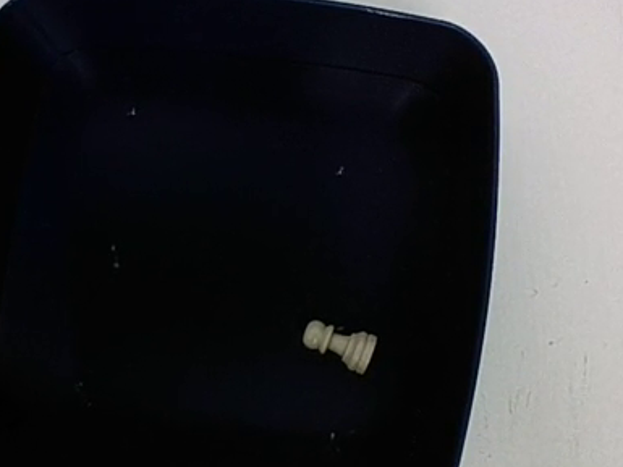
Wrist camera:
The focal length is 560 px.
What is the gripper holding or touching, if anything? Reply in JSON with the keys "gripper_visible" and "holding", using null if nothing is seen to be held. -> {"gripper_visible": false, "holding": null}
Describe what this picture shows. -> A single cream chess pawn lies on its side in a dark blue tray that rests on a white surface.
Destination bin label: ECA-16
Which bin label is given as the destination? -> ECA-16
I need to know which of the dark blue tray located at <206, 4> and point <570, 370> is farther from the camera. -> point <570, 370>
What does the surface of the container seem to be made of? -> Smooth plastic, by its look
